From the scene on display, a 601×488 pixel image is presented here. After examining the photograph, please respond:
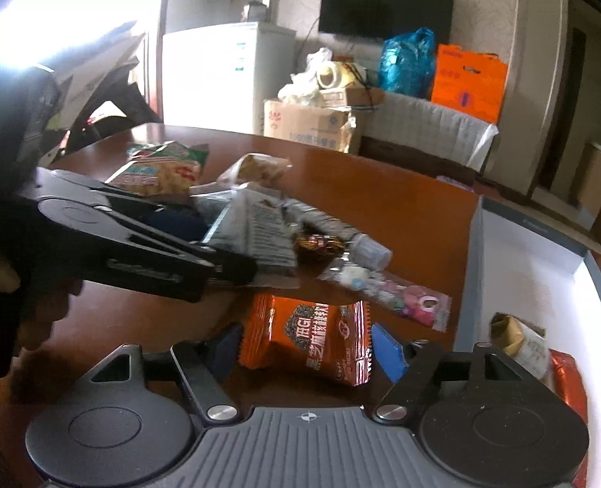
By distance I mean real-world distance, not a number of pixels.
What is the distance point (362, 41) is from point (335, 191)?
1.921m

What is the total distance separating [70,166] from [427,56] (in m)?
1.724

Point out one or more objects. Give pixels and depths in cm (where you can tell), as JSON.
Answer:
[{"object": "grey tray", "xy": [475, 264]}, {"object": "beige wrapped snack", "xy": [521, 341], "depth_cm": 12.8}, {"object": "orange snack packet", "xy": [310, 337], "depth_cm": 12.3}]

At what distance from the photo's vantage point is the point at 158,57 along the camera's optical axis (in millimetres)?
1620

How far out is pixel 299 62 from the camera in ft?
6.214

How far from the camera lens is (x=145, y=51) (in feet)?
5.145

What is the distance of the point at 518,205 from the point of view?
1.649 meters

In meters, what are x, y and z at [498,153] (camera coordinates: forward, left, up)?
(1.612, -1.389, 0.667)

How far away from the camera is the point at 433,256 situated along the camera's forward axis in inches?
10.23

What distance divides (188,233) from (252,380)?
0.119 m

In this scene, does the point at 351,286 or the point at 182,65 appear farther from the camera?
the point at 182,65

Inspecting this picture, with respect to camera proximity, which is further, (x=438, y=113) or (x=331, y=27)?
(x=331, y=27)

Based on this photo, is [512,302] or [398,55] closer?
[512,302]

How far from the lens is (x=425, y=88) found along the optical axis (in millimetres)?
1417

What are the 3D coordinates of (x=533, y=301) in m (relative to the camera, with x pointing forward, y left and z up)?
(0.205, -0.224, -0.052)

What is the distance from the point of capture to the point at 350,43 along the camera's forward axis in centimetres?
168.1

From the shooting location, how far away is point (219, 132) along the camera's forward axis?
555 millimetres

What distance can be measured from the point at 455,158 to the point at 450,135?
14.4 cm
